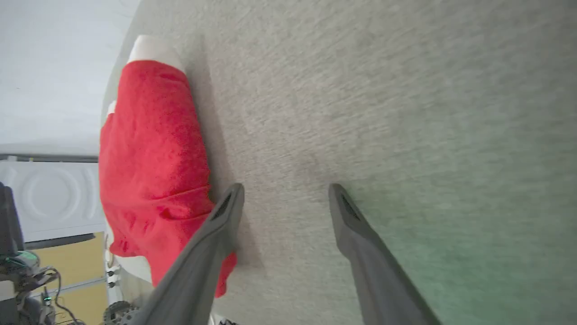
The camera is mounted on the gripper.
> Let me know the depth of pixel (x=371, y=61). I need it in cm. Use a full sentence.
From the lens, pixel (x=371, y=61) is about 9.0 centimetres away.
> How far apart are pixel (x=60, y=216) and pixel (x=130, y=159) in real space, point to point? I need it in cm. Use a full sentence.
The segment joining pixel (x=60, y=216) and pixel (x=130, y=159) has a length of 173.2 centimetres.
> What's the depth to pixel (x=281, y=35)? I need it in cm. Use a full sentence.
In this image, the depth of pixel (x=281, y=35) is roughly 12.2 centimetres.
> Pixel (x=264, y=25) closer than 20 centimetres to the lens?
yes
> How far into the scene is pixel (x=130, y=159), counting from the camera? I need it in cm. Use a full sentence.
The distance from the camera to pixel (x=130, y=159) comes out to 15.2 centimetres.
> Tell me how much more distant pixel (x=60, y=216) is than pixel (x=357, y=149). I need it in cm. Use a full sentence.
Taking pixel (x=357, y=149) as the reference, pixel (x=60, y=216) is farther away by 119.8 centimetres.
